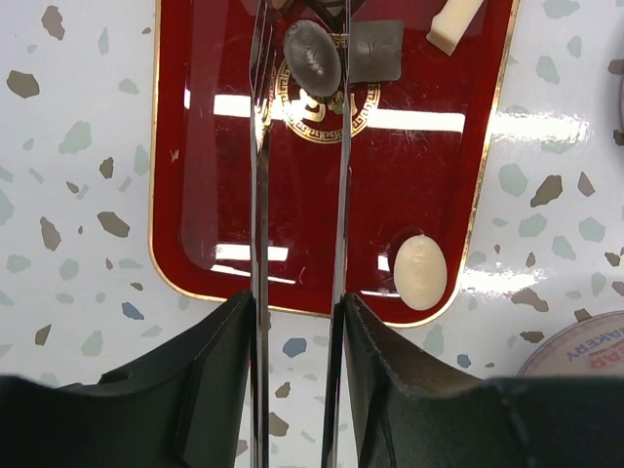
camera to the spot at <29, 78> distance pls
In centimetres, please. Roughly is fine. Digits only.
21
Guess how far the spot at <540, 152> is from the lens. In centimetres, please. Roughly is fine. Digits only.
20
From where this photo was taken, how far away is the spot at <560, 61>? In centimetres, please. Roughly is fine. Digits only.
19
please estimate depth for the spot at <381, 74>
In centimetres, please. Roughly is fine. Digits only.
18
please estimate depth for the spot at <112, 303>
In centimetres, please. Roughly is fine. Digits only.
24
